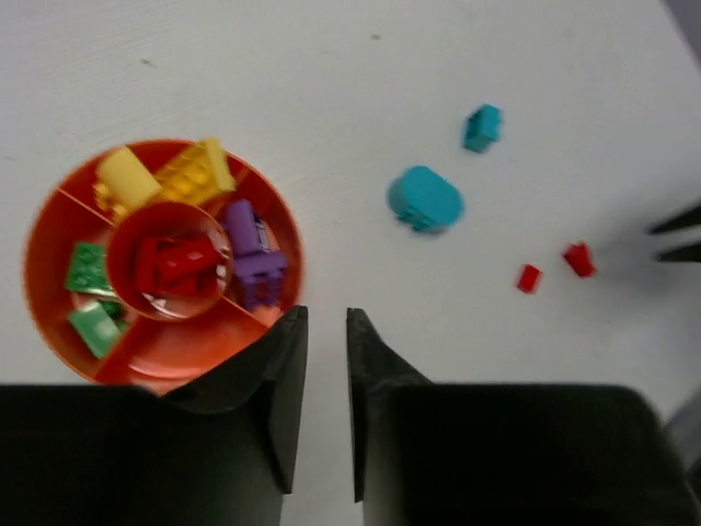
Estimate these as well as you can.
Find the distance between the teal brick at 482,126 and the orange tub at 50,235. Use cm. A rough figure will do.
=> ~34 centimeters
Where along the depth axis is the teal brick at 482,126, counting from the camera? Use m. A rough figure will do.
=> ~0.39 meters
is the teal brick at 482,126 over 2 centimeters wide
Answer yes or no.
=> Yes
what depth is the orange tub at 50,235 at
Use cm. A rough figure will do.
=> ~24 centimeters
